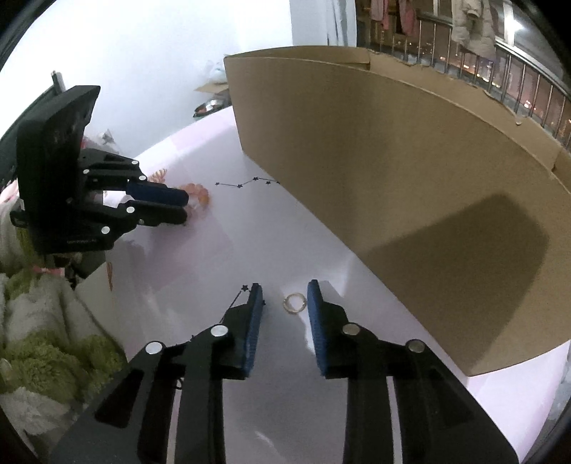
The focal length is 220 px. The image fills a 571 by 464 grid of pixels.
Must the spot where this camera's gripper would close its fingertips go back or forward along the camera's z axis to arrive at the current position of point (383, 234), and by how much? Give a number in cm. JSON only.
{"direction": "back", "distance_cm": 2.4}

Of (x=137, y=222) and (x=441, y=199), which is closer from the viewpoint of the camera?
(x=441, y=199)

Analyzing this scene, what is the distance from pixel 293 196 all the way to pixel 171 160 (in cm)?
18.6

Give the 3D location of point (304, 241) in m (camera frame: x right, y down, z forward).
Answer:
(0.015, 0.003, 0.155)

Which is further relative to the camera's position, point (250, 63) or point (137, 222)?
point (137, 222)

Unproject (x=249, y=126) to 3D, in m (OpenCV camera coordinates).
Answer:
(-0.031, -0.101, 0.183)

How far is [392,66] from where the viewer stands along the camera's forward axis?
20.0 centimetres

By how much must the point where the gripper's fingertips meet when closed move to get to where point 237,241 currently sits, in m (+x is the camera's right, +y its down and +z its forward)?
(-0.034, -0.032, 0.031)

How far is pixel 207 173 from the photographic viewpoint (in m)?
0.222

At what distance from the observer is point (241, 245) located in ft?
0.518

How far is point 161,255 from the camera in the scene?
15.9cm

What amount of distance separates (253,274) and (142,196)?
0.122m

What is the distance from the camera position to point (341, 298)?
12.6 cm

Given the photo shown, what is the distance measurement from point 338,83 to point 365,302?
0.117 metres

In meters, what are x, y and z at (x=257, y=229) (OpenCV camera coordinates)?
(-0.019, -0.005, 0.165)

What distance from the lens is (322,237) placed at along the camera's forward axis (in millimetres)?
155

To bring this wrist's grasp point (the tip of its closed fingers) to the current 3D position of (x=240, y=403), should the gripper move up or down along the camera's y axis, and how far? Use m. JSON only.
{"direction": "down", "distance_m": 0.054}

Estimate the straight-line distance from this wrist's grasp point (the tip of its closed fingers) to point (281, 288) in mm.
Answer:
7

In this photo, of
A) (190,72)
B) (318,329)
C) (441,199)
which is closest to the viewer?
(441,199)

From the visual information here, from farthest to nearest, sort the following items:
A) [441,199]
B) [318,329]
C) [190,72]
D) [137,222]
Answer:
[190,72]
[137,222]
[318,329]
[441,199]

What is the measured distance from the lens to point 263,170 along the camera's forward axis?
0.693ft

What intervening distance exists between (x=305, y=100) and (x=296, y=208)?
91 mm

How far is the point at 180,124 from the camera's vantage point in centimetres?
128.8

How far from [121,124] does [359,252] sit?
1.612 meters

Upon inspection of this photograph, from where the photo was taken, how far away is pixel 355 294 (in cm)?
12.6

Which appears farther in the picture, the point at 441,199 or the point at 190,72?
the point at 190,72

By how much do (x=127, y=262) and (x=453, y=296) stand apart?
230 mm
